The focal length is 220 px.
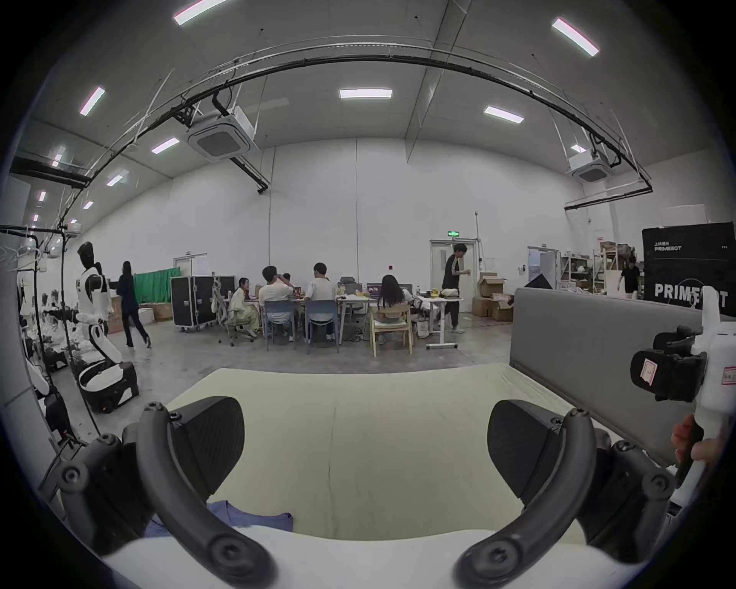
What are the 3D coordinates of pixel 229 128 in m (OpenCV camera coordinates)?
(-1.968, -2.375, 2.071)

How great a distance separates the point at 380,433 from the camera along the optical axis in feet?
2.38

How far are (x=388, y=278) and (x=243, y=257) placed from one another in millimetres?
5081

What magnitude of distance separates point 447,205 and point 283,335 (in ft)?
18.49

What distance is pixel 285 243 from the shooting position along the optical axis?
585.7 centimetres

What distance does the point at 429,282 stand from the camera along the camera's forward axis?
6083mm

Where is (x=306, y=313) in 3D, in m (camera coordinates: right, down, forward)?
(-0.896, 0.263, 3.054)

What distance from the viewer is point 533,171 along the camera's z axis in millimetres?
5707

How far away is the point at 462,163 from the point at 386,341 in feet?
19.80

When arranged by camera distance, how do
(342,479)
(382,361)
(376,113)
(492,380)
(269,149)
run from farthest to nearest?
(269,149) → (376,113) → (382,361) → (492,380) → (342,479)

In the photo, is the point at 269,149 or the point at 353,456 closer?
the point at 353,456

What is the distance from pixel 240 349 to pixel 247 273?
3.44 metres

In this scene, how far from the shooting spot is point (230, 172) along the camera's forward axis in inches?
218.69

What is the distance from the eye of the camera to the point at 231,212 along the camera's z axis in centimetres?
569.4

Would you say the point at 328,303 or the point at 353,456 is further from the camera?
the point at 328,303

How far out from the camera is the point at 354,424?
79.0cm

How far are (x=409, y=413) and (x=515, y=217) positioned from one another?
761.5cm

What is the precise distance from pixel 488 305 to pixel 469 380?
16.647ft

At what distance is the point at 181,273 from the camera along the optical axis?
5.77 meters

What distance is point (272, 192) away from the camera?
5705mm

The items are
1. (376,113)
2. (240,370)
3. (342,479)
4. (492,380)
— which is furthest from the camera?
(376,113)

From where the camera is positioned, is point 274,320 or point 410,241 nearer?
point 274,320

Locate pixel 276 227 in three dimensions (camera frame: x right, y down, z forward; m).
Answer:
(-2.673, -1.984, 5.807)
